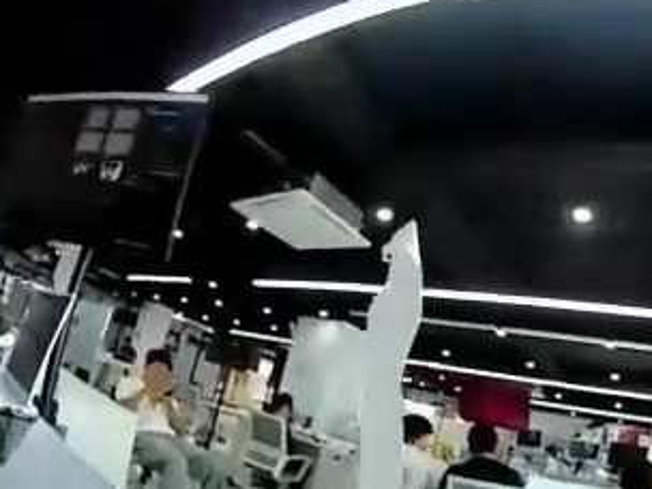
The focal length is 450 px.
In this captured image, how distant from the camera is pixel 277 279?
17.257ft

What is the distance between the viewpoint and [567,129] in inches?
90.88

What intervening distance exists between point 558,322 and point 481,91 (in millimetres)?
3180

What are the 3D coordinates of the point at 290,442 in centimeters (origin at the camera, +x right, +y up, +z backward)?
(-34.9, -172.5, -371.5)

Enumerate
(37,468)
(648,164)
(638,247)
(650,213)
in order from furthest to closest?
(638,247)
(650,213)
(648,164)
(37,468)

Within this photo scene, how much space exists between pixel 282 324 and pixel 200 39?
3503mm

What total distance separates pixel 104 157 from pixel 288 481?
3468mm

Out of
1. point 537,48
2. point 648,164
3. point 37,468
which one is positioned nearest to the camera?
point 37,468

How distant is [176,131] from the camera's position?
34.69 inches

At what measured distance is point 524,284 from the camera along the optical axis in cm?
408.5

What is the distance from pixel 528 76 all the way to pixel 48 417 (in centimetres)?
245.7

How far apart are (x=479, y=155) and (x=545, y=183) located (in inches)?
19.42

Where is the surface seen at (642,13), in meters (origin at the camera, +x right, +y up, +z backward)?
(1.311, 1.136, -1.473)

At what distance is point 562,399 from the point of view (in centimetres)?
456.8

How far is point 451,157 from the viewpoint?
2.94 metres

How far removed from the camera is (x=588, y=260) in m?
3.32

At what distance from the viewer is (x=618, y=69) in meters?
1.79

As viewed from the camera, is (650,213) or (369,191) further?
(369,191)

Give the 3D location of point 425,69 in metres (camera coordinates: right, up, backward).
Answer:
(0.513, 0.996, -2.360)

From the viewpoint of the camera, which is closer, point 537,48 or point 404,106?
point 537,48

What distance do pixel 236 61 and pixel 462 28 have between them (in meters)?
1.12

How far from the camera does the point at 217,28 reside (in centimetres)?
245.7

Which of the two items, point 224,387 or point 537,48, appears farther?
point 224,387
